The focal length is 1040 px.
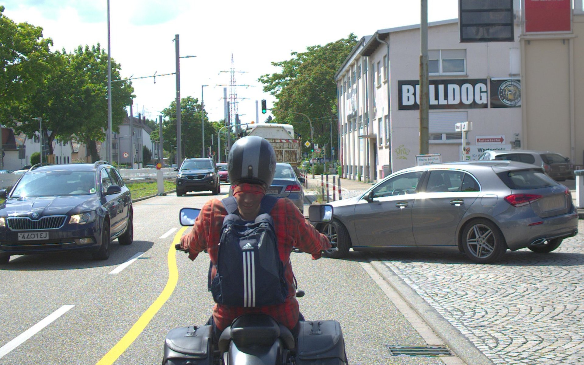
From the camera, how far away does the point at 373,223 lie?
15.6 m

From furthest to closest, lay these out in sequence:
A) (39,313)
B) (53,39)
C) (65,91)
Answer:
(65,91), (53,39), (39,313)

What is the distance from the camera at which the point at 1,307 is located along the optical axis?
11.2m

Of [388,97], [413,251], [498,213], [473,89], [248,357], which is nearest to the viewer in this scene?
[248,357]

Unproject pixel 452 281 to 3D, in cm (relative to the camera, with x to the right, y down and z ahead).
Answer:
(200, 126, 1288)

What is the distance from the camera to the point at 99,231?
15.8 meters

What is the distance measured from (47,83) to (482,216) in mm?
51485

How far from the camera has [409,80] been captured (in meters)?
49.6

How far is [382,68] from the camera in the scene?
194ft

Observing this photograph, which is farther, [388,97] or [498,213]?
[388,97]

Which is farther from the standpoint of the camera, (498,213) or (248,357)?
(498,213)

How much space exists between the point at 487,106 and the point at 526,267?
1426 inches

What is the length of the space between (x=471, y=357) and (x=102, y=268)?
789 cm

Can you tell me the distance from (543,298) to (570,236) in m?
3.37

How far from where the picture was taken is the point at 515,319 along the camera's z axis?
9730 millimetres

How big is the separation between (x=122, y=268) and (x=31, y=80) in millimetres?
47653

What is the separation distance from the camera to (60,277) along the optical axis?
13887 mm

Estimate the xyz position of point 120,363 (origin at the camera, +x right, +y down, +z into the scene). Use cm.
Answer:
(-135, 145, 828)

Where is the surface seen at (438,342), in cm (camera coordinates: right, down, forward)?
(128, 141, 904)

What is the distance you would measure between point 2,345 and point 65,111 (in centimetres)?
6722

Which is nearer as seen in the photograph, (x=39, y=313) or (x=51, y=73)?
(x=39, y=313)

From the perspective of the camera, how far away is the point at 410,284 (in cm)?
1283

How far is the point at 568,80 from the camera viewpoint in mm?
25561
